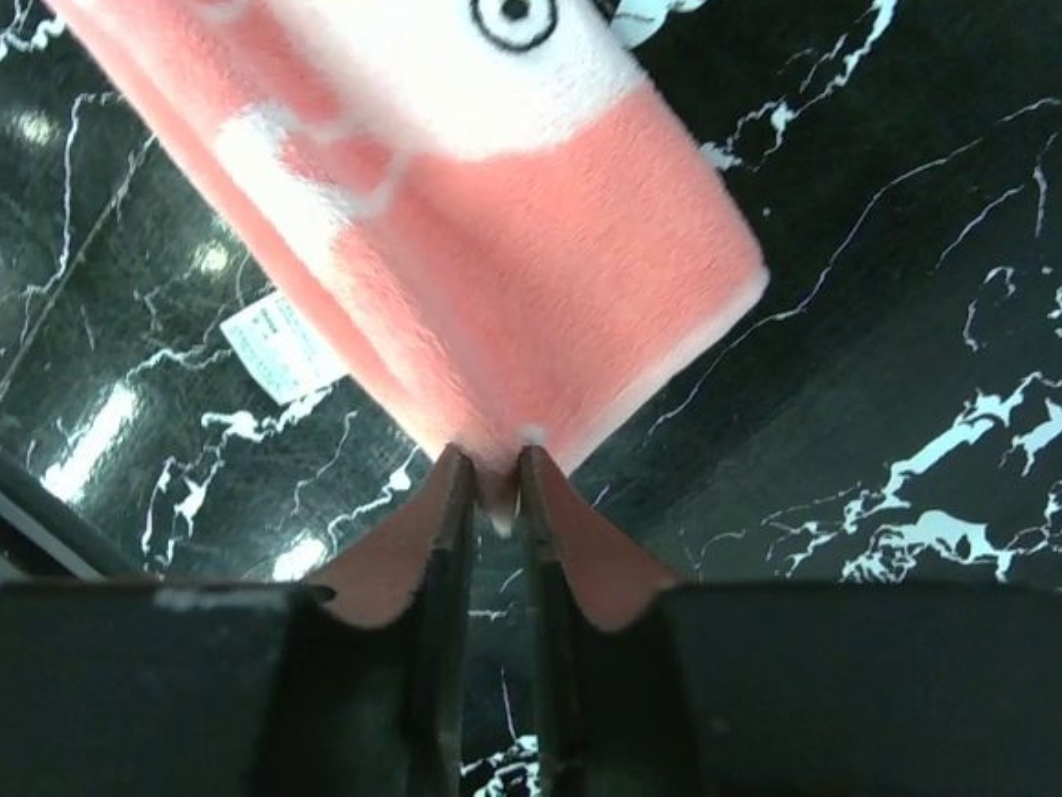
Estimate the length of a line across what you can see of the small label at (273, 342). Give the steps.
Physical size ≈ 3.4 cm
Edges: (244, 308), (314, 389)
Size in the image = √((314 - 244)² + (389 - 308)²) = 107 px
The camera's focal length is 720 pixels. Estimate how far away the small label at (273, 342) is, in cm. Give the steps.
Depth = focal length · physical size / size in the image = 720 · 3.4 / 107 = 22.9 cm
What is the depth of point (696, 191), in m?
0.167
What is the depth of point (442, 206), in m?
0.173
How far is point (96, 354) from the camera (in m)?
0.244
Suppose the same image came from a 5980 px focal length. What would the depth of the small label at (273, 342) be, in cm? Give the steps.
Depth = focal length · physical size / size in the image = 5980 · 3.4 / 107 = 190.0 cm
